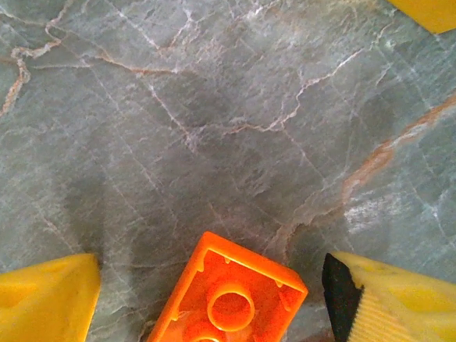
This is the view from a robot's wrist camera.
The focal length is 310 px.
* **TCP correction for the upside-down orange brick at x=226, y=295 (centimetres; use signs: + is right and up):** 0.6, -0.4
